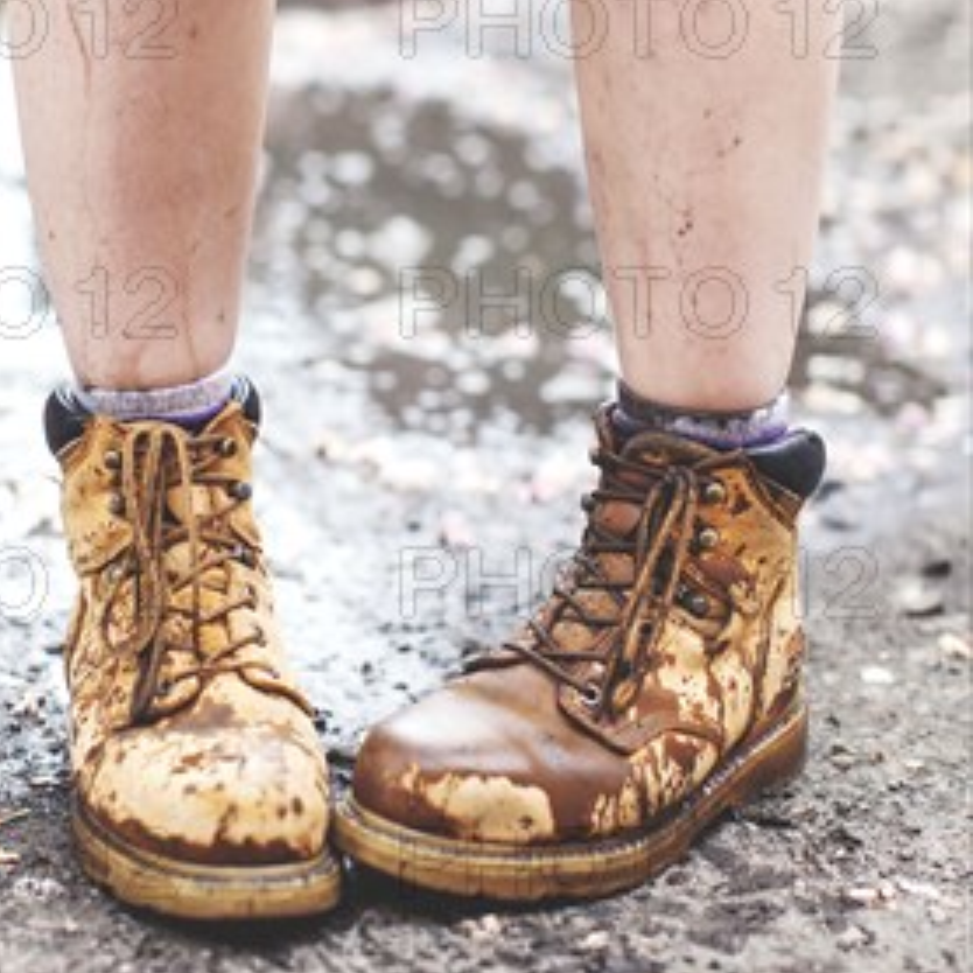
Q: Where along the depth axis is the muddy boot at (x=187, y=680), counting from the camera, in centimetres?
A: 131.1 centimetres
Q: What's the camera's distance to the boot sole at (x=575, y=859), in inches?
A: 51.1 inches
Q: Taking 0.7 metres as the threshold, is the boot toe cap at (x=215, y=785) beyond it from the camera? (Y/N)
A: Y
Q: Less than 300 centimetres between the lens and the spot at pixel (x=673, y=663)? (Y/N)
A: Y
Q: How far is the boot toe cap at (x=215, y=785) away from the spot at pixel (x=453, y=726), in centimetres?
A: 10.3 centimetres
